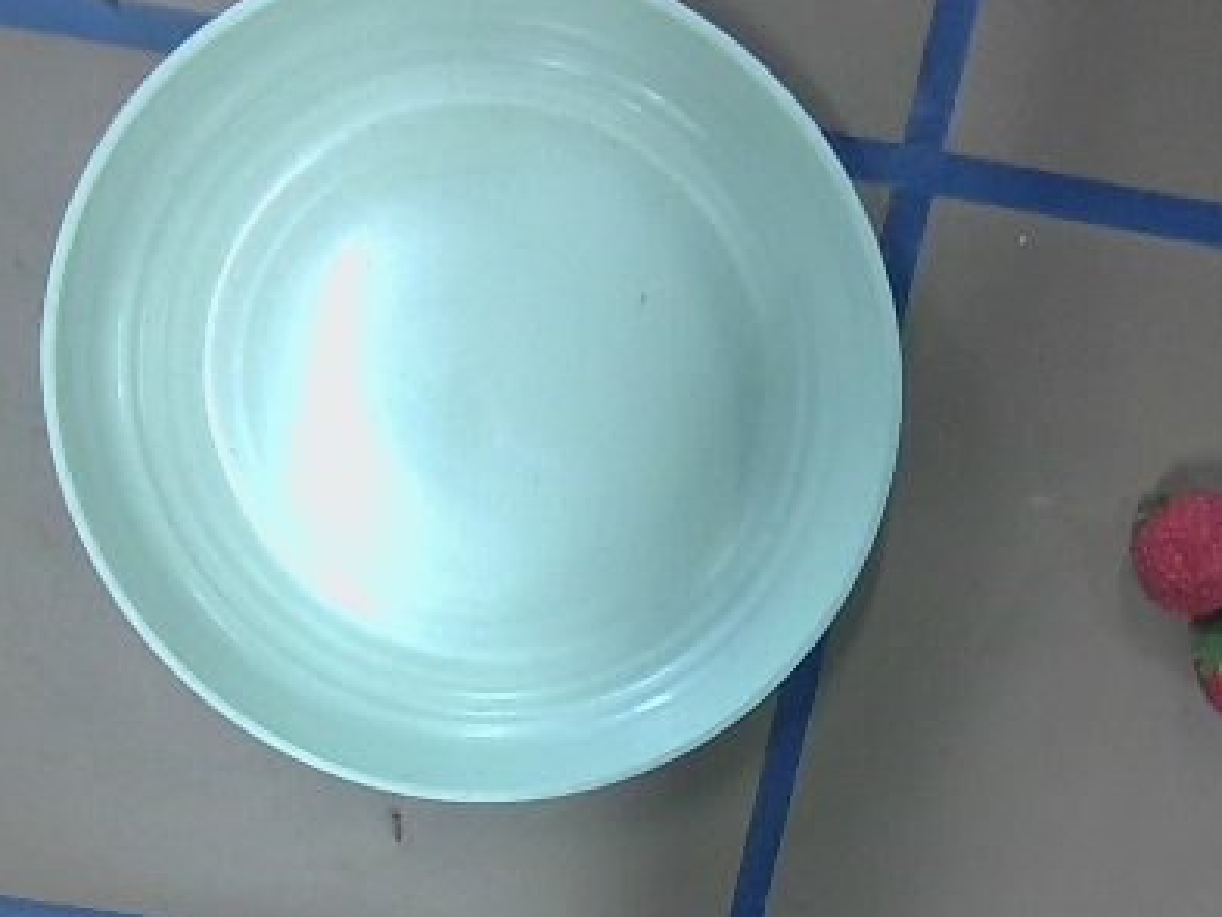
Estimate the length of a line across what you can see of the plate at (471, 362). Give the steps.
Real span ~ 19.7 cm
Opposite edges: (45, 373), (900, 373)
Apparent span = 900 - 45 = 855 px
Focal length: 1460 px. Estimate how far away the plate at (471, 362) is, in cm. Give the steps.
Depth = focal length * real span / apparent span = 1460 * 19.7 / 855 = 33.6 cm
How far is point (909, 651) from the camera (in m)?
0.39
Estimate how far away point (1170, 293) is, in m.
0.36
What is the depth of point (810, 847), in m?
0.41
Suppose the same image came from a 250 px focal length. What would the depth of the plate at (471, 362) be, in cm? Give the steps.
Depth = focal length * real span / apparent span = 250 * 19.7 / 855 = 5.8 cm
